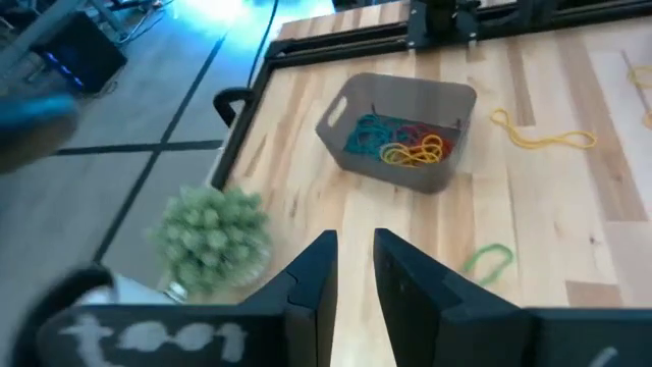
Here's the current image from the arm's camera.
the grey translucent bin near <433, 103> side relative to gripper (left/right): Right.
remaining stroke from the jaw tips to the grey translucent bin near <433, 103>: 0.406 metres.
